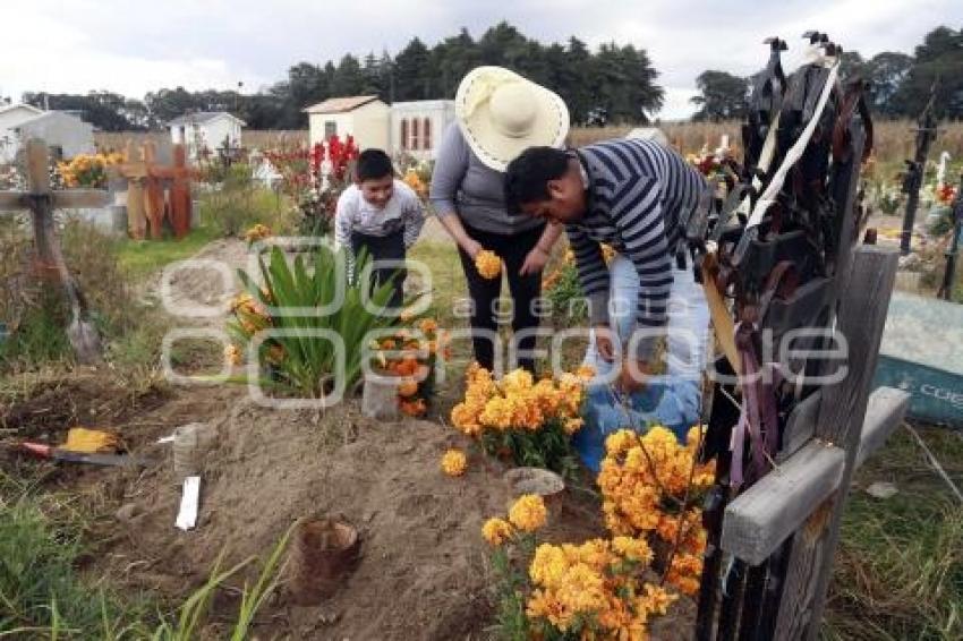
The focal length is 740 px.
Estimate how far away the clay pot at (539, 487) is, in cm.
269.9
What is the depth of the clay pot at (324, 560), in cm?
240.4
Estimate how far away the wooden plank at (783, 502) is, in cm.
126.9
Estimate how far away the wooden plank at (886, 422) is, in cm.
182.3
